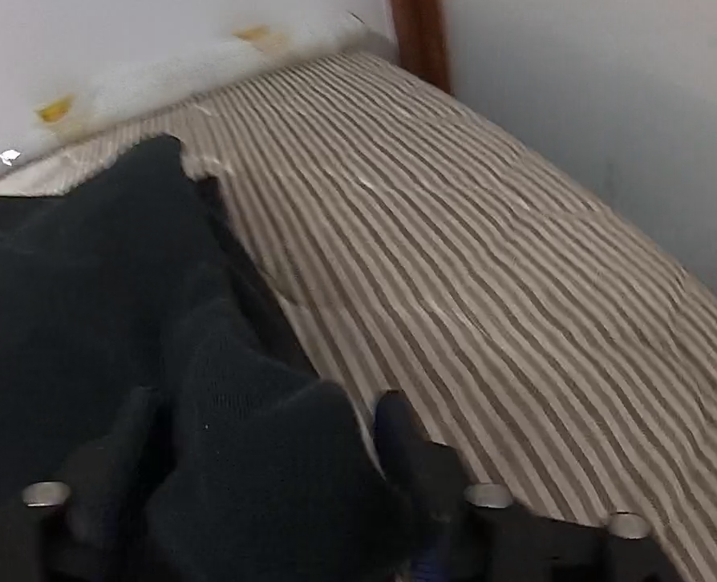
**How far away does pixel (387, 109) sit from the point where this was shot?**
41.1 centimetres.

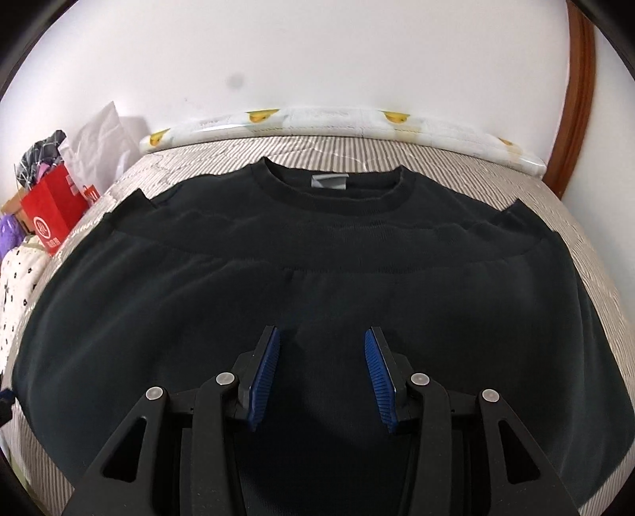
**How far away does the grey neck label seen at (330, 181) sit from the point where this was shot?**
24.9 centimetres.

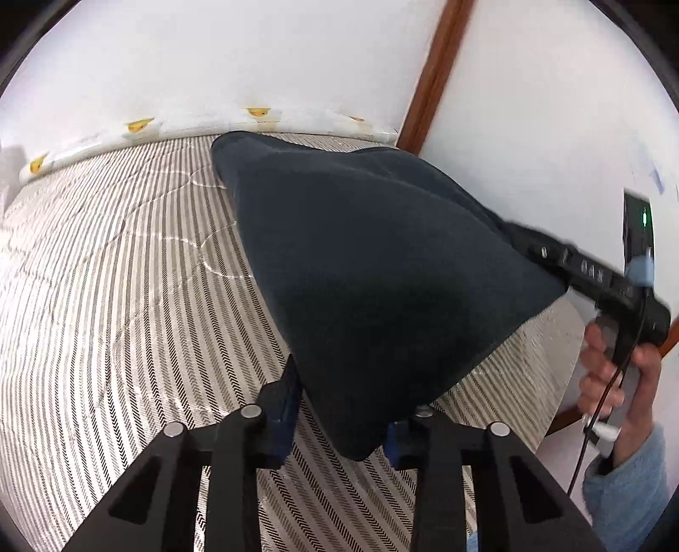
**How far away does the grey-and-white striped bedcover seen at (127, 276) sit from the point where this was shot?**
15.2 centimetres.

